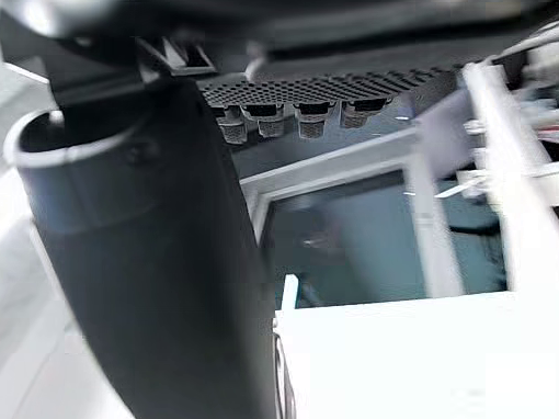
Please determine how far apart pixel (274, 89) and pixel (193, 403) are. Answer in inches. 2.6
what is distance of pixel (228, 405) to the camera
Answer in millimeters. 73
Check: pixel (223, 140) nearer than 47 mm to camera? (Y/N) N
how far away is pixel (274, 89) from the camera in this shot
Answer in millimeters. 69
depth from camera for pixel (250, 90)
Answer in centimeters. 6.9
